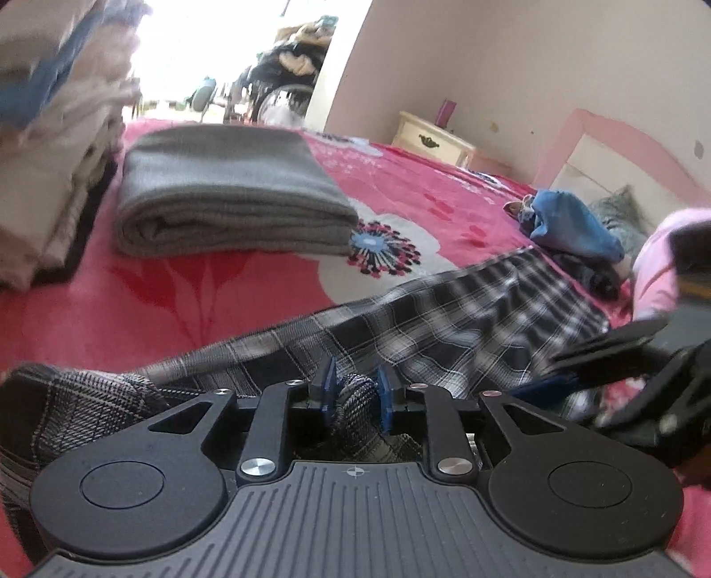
1. Would the folded grey garment at (x=226, y=195) be more than 200mm from the camera in this shot?
Yes.
2. From the camera's point of view, is the pink bedspread at (x=133, y=289) more than 100mm away?
Yes.
3. Need to know the nearer one: the black-and-white plaid shirt at (x=467, y=320) or the pink headboard at (x=622, y=147).
The black-and-white plaid shirt.
4. How far off is the nightstand at (x=436, y=138) from whoever took this picture?
1482mm.
5. Is the surface at (x=512, y=186) nearer to the camera than the surface at (x=261, y=94), or the other way round?
The surface at (x=512, y=186).
6. Depth-wise, which is further back, the surface at (x=572, y=216) or the surface at (x=510, y=118)?
The surface at (x=510, y=118).
7. Using depth, how far is the folded grey garment at (x=226, y=195) from the pink bedspread at (x=133, y=289)?
109mm.
